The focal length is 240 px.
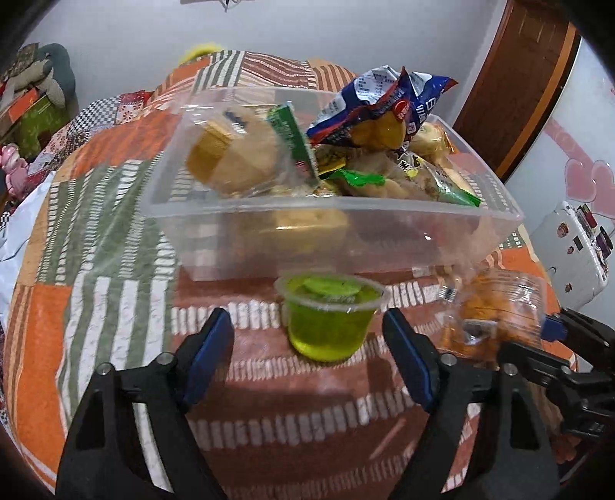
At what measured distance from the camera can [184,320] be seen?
12.2cm

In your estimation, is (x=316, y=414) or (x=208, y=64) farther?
(x=208, y=64)

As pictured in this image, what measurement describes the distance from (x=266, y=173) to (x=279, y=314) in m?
0.08

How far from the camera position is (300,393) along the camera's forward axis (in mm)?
106

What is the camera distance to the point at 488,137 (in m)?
1.36

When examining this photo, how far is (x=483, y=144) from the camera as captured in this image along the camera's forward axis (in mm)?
1435

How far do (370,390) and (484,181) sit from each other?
0.632 feet

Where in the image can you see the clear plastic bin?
(346, 230)

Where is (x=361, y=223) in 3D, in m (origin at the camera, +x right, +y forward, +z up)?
(0.025, 0.109, 0.012)

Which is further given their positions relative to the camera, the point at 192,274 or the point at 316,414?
the point at 192,274

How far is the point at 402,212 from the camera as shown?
10.4 centimetres

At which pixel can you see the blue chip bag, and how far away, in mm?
(388, 104), 114 mm

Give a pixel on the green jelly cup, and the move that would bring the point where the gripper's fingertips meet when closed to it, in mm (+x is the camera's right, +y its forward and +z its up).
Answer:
(330,315), offset (10, -30, 5)

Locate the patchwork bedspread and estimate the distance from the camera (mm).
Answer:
(115,238), 136 mm

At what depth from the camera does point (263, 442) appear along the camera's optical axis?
8.6 centimetres

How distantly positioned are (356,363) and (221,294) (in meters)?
0.09

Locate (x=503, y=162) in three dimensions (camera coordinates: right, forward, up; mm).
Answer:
(1038, 875, 459)

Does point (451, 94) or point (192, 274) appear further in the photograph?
point (451, 94)

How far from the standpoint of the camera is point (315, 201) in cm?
9.5

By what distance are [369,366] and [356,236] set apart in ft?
0.24

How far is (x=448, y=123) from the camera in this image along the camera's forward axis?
1.73 meters
